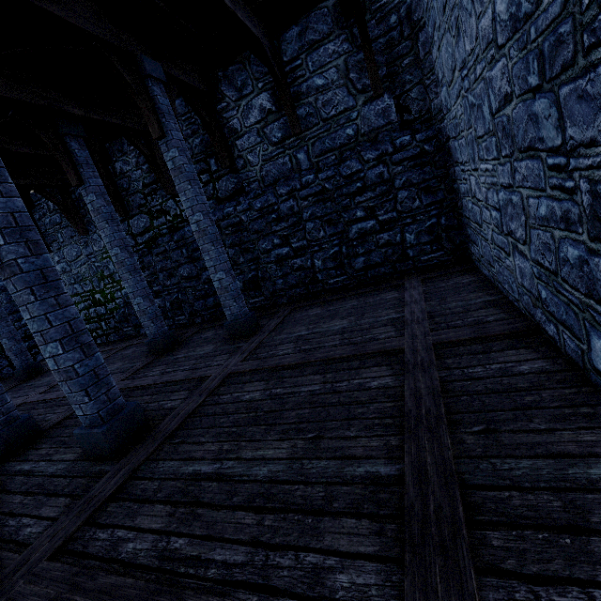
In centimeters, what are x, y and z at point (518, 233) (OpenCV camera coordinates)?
(228, -70, 314)

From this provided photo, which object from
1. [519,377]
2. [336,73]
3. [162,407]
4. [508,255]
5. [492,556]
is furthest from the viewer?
[336,73]

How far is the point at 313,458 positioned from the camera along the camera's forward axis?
245 centimetres

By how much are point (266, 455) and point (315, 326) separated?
10.3ft

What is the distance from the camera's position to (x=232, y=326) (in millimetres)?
6434

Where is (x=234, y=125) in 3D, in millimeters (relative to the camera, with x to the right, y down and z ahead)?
(-1674, -4428, 7598)

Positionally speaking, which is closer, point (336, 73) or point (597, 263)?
point (597, 263)

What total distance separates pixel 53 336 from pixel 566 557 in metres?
4.35

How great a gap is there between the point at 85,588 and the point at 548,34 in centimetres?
453

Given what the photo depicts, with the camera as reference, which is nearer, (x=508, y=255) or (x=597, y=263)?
(x=597, y=263)

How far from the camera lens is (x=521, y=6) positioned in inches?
80.6

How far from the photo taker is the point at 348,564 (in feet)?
5.33

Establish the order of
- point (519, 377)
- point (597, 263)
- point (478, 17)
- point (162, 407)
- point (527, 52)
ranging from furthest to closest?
1. point (162, 407)
2. point (478, 17)
3. point (519, 377)
4. point (527, 52)
5. point (597, 263)

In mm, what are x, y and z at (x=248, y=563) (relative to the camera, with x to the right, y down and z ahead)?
(-313, 1580, 1803)

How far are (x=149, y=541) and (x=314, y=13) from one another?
8.95 m

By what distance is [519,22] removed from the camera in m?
2.12

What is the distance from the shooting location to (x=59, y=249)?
36.5 ft

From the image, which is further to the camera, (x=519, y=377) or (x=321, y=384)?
(x=321, y=384)

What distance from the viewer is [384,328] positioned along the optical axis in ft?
14.8

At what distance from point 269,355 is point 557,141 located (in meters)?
4.19

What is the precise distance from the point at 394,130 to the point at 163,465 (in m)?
7.29

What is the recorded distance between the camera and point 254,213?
7.81 m

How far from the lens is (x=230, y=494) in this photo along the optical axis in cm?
237
